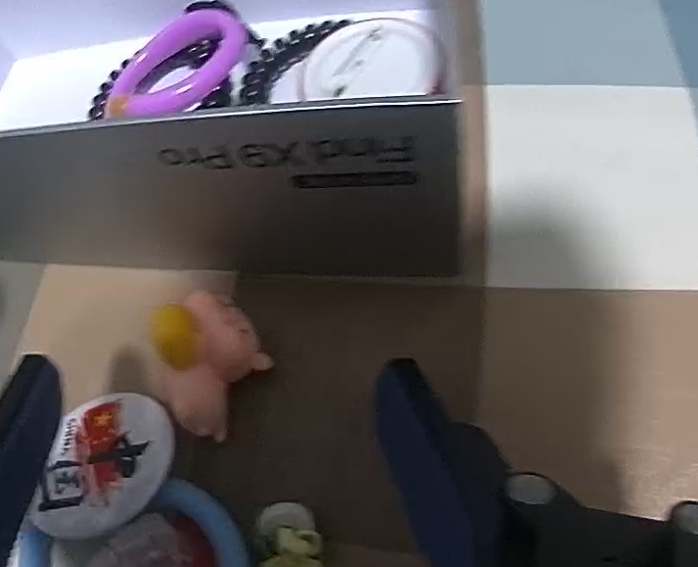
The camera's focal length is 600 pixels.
Does the camera see the spot at pixel 649,215 from a shorter distance than the spot at pixel 192,5?
[A] No [B] Yes
B

camera distance: the spot at pixel 8,231 less than the spot at pixel 603,491?
[A] Yes [B] No
B

Next: the spot at pixel 379,172 or the spot at pixel 102,403, which is closer to the camera?
[A] the spot at pixel 102,403 [B] the spot at pixel 379,172
B

Estimate how far the spot at pixel 8,231 lies from the spot at pixel 603,491 in the physical scene.
[A] 5.7 cm [B] 27.2 cm [C] 9.6 cm [D] 16.1 cm
D

What's the length of the vector from the spot at pixel 649,215 to the spot at pixel 192,5?
[A] 14.4 cm [B] 53.9 cm [C] 7.5 cm [D] 27.9 cm
A

From the camera, how far is the spot at pixel 209,389?
[A] 12.7 cm [B] 9.0 cm
A

How much distance lies between the spot at pixel 102,403 and the spot at pixel 209,389, point to point?
[A] 3.3 cm [B] 1.7 cm [C] 0.9 cm [D] 6.4 cm
A

